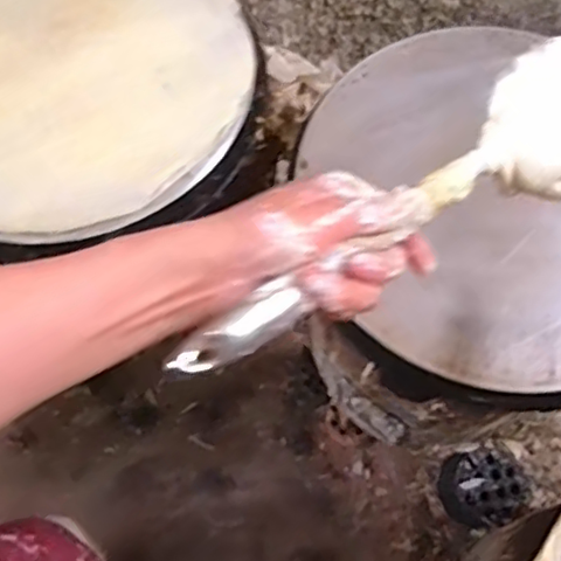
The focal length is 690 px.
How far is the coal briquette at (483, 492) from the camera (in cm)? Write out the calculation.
Edge pixels: (436, 488), (530, 488)
Physical size ~ 12.5 cm
Size in the image = 530 - 436 = 94 px
Depth = focal length * physical size / size in the image = 690 * 12.5 / 94 = 91.8 cm
